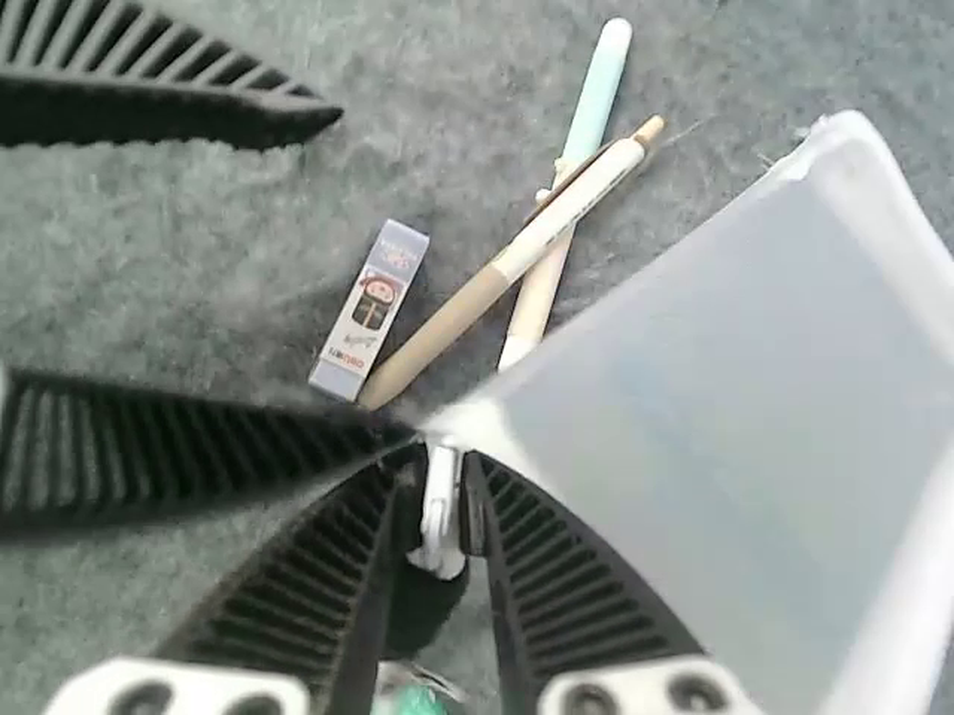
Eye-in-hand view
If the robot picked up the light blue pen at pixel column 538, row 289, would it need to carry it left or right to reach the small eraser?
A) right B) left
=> B) left
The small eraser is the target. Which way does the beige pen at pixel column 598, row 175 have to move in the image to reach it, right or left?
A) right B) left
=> B) left
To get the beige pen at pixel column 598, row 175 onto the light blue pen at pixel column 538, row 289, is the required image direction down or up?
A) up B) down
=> B) down
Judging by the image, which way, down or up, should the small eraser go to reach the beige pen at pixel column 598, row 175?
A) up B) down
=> A) up
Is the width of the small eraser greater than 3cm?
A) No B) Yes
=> A) No
